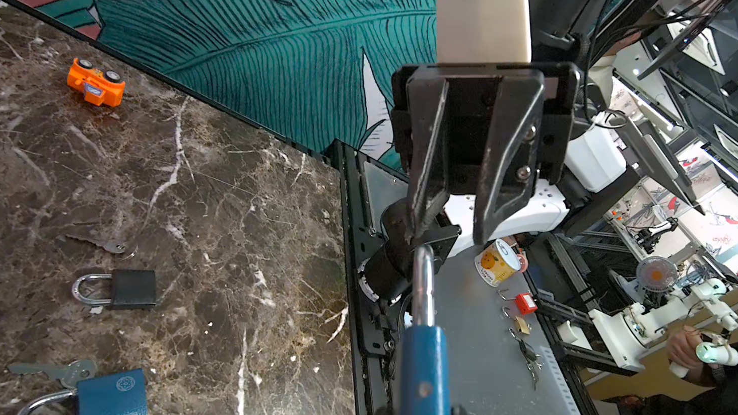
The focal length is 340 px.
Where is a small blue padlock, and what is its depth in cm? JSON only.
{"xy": [112, 397], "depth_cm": 22.9}
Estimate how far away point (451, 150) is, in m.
0.203
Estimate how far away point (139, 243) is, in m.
0.311
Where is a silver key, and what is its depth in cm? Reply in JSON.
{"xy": [68, 374], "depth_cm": 23.1}
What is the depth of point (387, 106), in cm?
63.6
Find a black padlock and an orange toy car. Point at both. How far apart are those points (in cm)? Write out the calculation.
Black padlock: pixel (132, 284), depth ≈ 27.9 cm
Orange toy car: pixel (102, 86), depth ≈ 35.6 cm
Gap in the image plane ≈ 20.7 cm
Depth gap = 35.6 - 27.9 = 7.7 cm
Straight-line distance = √(gap in the image plane² + depth gap²) = √(20.7² + 7.7²) = 22.1 cm
